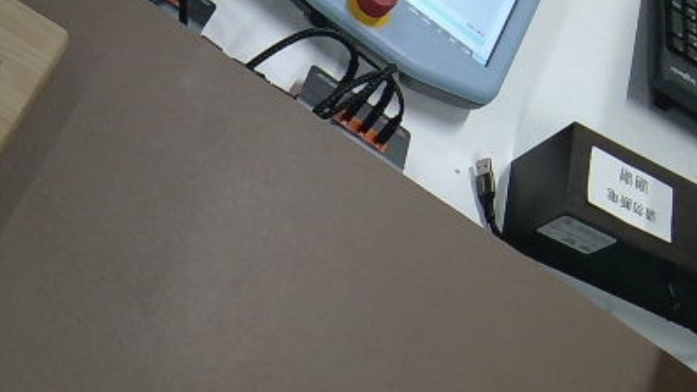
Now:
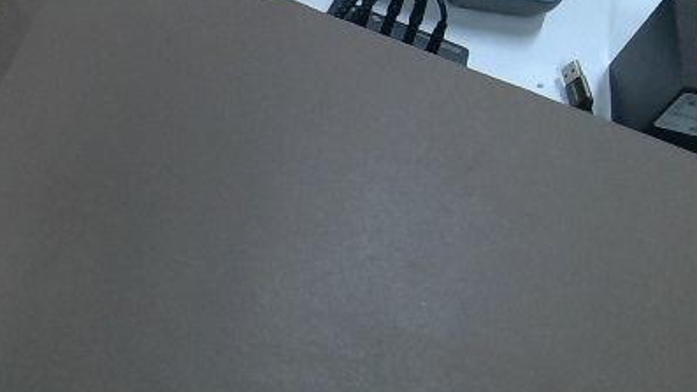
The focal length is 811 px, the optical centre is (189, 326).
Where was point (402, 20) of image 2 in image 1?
[370, 102]
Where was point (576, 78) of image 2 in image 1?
[486, 173]
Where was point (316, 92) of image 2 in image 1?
[305, 190]
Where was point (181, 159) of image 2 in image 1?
[197, 235]
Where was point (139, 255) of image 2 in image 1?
[158, 317]
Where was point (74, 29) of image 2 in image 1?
[120, 99]
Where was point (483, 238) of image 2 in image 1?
[410, 334]
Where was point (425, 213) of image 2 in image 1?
[372, 308]
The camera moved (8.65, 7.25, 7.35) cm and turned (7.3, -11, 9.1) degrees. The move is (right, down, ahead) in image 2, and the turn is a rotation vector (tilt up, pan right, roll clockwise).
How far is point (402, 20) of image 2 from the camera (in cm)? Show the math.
Same point in image 1: (370, 102)
Lens distortion: small
With the camera's turn undone = (370, 102) rotated by (-7.3, 11, -9.1) degrees = (502, 161)
Disparity in y = 161 - 20 = 141 px
Pixels from centre = 161 - 326 = -165 px
Depth = (focal length × move down - pixels from centre × move ahead) / disparity = (811 × 7.25 - (-165) × 7.35) / 141 = (5879.75 - (-1212.75)) / 141 = 7092.5 / 141 = 50.3 cm
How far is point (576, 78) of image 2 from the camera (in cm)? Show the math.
Same point in image 1: (486, 173)
Lens distortion: small
With the camera's turn undone = (486, 173) rotated by (-7.3, 11, -9.1) degrees = (647, 208)
Disparity in y = 208 - 78 = 130 px
Pixels from centre = 208 - 326 = -118 px
Depth = (focal length × move down - pixels from centre × move ahead) / disparity = (811 × 7.25 - (-118) × 7.35) / 130 = (5879.75 - (-867.3)) / 130 = 6747.05 / 130 = 51.9 cm
